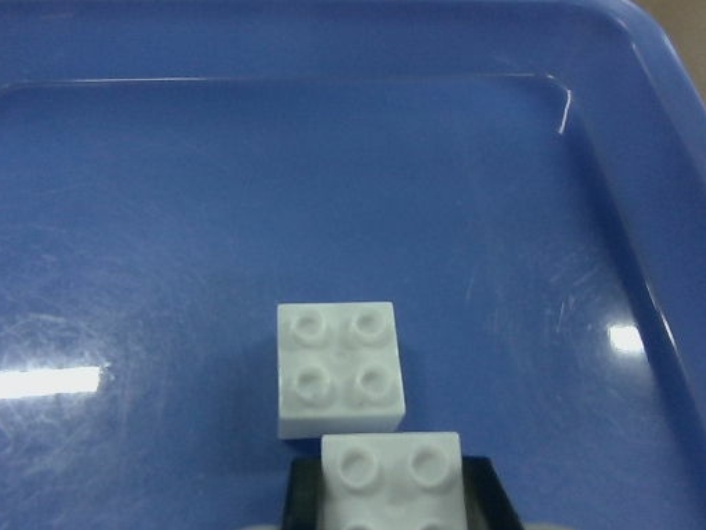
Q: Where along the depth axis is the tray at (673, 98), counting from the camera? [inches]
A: 8.5 in
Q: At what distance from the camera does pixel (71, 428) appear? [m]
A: 0.170 m
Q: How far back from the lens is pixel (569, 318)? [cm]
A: 20.4 cm
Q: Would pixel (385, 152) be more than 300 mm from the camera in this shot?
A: no
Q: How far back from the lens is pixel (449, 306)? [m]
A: 0.202 m
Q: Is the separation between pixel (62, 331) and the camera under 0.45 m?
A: yes
